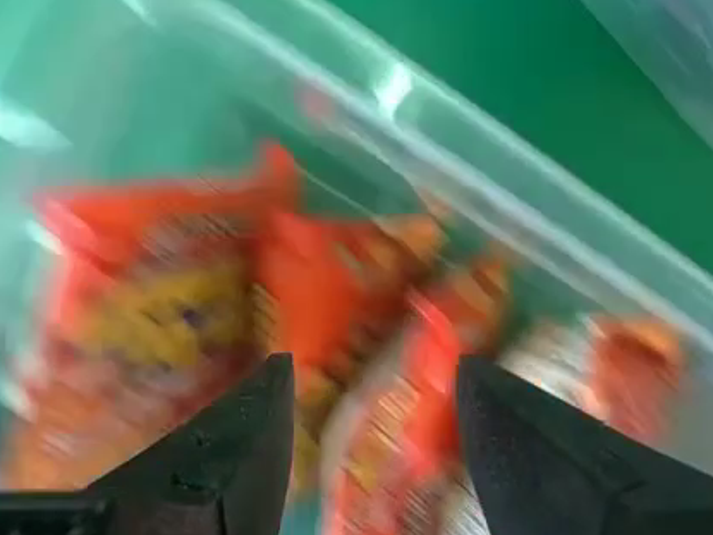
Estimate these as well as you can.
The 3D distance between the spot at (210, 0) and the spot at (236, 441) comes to 20.9 cm.
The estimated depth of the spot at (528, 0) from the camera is 23.4 cm.
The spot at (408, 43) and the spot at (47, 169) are 16.4 cm apart.
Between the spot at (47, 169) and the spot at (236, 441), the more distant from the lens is the spot at (47, 169).
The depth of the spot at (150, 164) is 24.3 cm.
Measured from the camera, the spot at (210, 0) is 22.6 cm away.
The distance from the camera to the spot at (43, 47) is 22.5 cm.
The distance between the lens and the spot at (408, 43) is 23.6 cm.
